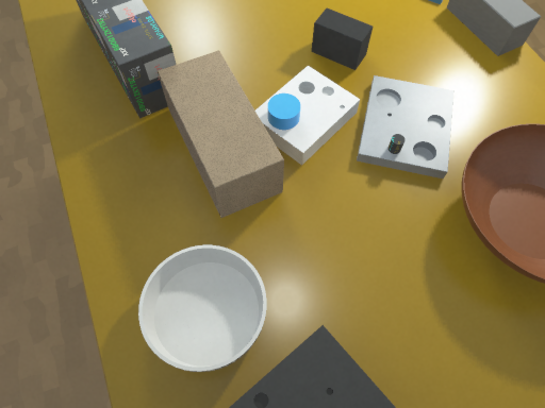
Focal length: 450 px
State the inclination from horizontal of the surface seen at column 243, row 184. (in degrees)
90°
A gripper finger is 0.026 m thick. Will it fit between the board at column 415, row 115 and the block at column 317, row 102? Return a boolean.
false
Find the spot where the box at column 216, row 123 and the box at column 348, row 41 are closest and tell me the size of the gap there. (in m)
0.148 m
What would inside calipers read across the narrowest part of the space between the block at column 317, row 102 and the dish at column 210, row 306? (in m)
0.156 m
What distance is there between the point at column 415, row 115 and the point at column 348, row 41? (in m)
0.140 m
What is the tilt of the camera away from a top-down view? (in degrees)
28°
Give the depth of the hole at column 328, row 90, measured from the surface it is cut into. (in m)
0.007 m
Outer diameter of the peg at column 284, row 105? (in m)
0.042 m
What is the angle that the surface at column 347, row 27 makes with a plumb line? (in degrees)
90°
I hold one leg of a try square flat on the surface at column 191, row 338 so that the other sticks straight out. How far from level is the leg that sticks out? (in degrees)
90°
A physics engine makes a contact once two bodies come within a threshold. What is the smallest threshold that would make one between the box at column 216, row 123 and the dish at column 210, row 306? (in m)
0.049 m
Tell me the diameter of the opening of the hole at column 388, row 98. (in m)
0.034 m
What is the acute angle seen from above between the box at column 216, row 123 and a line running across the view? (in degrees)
64°
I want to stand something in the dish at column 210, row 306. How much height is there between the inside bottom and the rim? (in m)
0.031 m
